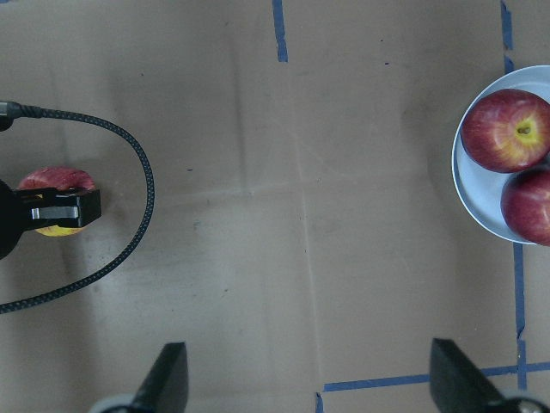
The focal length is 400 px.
1. My fingers need to get to the apple at pixel x=504, y=132. Left or right, up or down, forward or back, by how much each, in m? Return JSON. Positive means right and down and forward.
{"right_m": 0.192, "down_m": -0.106, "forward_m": 0.205}
2. Which direction, up or down in its own view, must the hand go to point right at the plate at pixel x=479, y=185? Return JSON.
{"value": "up"}
3. Looking at the image, does the plate at pixel x=479, y=185 sit to the right of the end effector? Return JSON.
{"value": true}
4. How far ahead of your fingertips is the plate at pixel x=479, y=185, counting only the way the gripper faces, in m? Return JSON.
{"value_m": 0.268}
